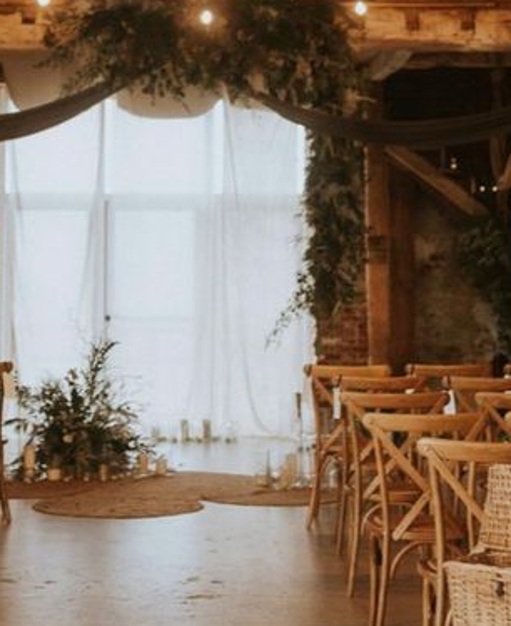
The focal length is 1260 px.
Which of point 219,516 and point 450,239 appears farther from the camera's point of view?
point 450,239

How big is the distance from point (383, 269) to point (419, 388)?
3.78m

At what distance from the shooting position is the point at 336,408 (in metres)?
6.74

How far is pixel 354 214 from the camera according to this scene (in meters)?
10.2

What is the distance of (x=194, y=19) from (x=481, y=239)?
4228 mm

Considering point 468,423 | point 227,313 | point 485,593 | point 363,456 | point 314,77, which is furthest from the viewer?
point 227,313

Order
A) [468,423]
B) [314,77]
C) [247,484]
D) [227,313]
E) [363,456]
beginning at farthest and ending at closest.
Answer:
[227,313]
[247,484]
[314,77]
[363,456]
[468,423]

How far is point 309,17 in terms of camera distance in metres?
7.08

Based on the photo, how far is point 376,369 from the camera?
720cm

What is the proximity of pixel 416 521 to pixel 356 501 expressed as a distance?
2.88 ft

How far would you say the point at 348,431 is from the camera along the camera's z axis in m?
6.18

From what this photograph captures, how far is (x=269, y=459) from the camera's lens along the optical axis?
8991 millimetres

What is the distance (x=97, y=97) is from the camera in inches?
250

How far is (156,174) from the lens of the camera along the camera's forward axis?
11.2 m

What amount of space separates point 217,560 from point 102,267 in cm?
505

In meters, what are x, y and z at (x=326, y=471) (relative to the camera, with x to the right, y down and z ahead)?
(0.50, 1.12, 9.13)

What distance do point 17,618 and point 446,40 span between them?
17.1 ft

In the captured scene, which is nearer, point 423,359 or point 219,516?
point 219,516

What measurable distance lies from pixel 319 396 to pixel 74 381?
2261mm

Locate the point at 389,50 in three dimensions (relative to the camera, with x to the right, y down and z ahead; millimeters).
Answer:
(975, -1903, 9121)

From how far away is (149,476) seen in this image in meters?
9.13

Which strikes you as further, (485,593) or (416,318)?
(416,318)

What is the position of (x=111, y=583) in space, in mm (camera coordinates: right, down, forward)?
(-683, 1267, 6037)
